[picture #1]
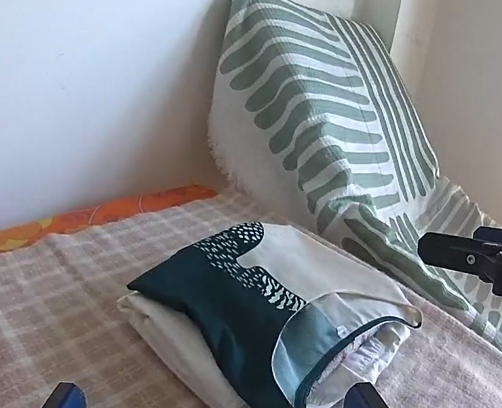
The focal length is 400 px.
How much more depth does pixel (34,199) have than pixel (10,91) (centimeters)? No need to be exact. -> approximately 9 cm
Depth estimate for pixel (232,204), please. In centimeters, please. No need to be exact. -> approximately 68 cm
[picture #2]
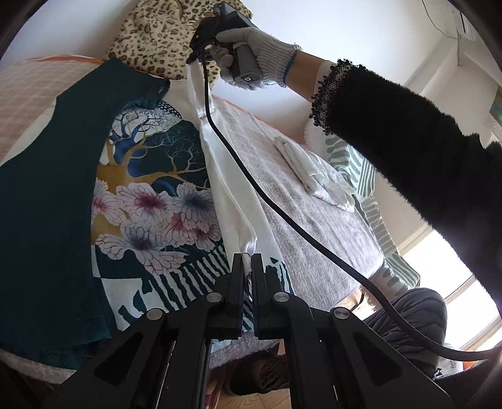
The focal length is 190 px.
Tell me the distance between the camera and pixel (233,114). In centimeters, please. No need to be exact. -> approximately 45 cm
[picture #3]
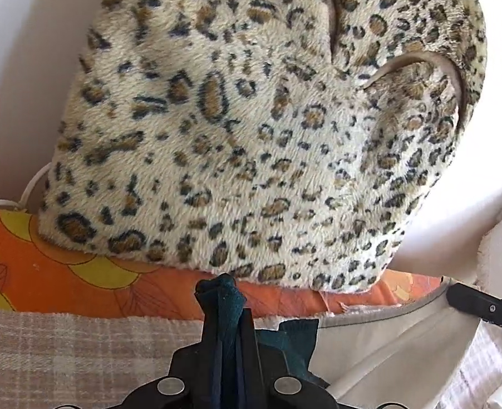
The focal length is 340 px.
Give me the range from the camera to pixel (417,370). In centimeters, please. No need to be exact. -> approximately 19 cm
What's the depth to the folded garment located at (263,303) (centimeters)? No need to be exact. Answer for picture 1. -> approximately 36 cm
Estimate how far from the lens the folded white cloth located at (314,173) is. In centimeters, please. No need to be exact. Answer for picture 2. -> approximately 39 cm
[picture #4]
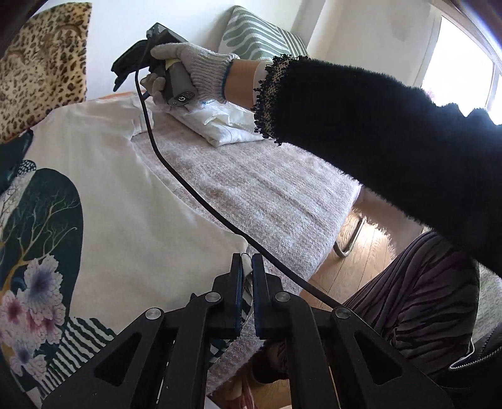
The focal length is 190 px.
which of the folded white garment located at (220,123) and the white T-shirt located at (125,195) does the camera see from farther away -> the folded white garment
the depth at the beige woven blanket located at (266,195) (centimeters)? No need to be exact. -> approximately 21 cm
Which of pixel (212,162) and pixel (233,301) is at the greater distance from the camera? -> pixel (212,162)
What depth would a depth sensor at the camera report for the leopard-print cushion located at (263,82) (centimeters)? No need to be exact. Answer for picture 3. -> approximately 22 cm
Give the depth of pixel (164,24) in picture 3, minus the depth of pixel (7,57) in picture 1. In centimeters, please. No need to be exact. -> -30 cm
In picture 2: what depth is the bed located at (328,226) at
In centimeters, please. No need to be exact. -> approximately 32 cm
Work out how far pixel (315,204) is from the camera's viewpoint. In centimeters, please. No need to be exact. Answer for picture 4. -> approximately 24 cm
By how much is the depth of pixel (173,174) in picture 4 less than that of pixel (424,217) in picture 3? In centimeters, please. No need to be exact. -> 37 cm
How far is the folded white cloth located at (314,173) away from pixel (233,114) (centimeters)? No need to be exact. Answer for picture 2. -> approximately 25 cm
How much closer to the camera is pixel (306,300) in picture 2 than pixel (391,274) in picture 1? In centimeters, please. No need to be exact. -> 42 cm
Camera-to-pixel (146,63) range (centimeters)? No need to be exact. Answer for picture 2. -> approximately 36 cm
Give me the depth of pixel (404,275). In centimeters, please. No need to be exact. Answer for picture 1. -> approximately 57 cm
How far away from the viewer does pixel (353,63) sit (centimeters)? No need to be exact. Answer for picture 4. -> approximately 92 cm
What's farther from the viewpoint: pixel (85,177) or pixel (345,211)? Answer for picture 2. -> pixel (345,211)
